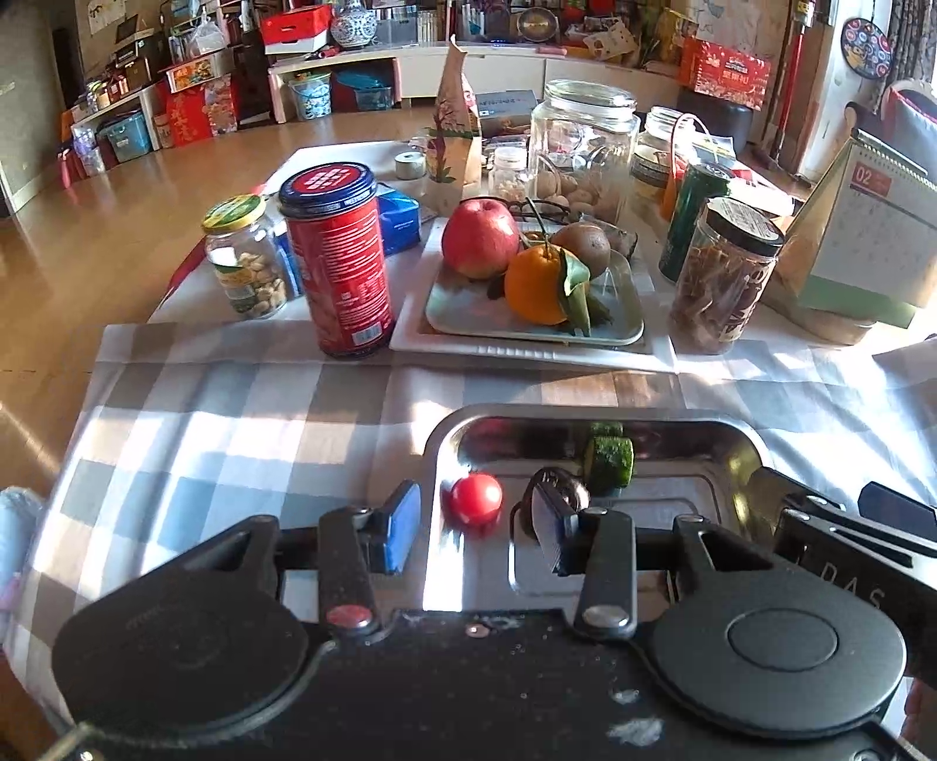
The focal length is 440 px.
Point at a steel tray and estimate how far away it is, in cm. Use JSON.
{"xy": [732, 436], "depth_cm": 28.9}
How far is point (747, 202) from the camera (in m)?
0.405
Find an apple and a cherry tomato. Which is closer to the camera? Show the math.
Apple: pixel (481, 237), depth ≈ 36.6 cm
Cherry tomato: pixel (476, 498), depth ≈ 26.3 cm
Depths: 26.3 < 36.6
Closer to the camera: cherry tomato
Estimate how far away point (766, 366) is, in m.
0.375
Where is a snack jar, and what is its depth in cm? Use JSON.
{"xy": [724, 276], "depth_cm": 32.8}
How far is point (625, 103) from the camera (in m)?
0.395
